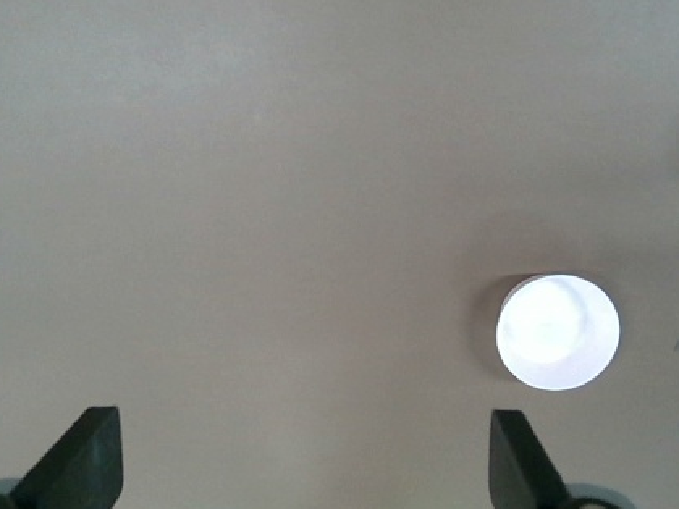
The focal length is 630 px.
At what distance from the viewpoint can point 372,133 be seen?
619 mm

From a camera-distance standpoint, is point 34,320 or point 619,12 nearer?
point 619,12

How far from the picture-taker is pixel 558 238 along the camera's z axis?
24.89 inches

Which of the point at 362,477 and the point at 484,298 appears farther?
the point at 362,477

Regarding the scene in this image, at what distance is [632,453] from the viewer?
2.233ft

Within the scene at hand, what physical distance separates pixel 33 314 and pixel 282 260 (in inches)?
11.02

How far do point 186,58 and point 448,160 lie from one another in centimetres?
28.0

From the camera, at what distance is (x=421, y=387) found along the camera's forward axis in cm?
67.7

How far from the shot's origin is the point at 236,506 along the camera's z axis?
722 mm

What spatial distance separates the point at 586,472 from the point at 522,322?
0.190 m

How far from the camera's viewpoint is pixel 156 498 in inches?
28.58

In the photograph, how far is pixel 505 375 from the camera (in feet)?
2.196

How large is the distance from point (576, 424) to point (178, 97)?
21.16 inches

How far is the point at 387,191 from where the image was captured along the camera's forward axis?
0.631 metres

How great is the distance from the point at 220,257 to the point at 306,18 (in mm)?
258

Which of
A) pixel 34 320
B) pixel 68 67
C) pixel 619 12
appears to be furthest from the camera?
pixel 34 320

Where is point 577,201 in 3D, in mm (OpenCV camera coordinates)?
(239, -54, 623)

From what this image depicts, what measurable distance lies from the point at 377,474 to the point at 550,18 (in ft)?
1.666

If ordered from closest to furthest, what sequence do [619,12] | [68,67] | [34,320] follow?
[619,12] < [68,67] < [34,320]

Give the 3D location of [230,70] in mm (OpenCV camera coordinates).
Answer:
(-108, -183, 613)

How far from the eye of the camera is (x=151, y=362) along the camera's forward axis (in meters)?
0.689

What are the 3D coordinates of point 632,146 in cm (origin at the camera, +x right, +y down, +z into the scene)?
(29.0, -10.7, 60.7)

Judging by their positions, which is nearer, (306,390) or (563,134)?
(563,134)
